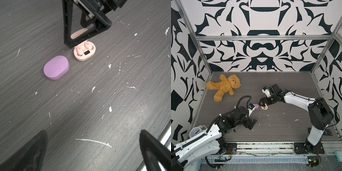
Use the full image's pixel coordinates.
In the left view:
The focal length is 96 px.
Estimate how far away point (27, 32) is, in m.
0.268
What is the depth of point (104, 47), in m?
0.276
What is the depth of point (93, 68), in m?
0.254
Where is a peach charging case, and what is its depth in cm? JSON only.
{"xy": [84, 57], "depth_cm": 24.2}
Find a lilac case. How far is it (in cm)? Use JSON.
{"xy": [56, 67], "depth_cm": 21.7}
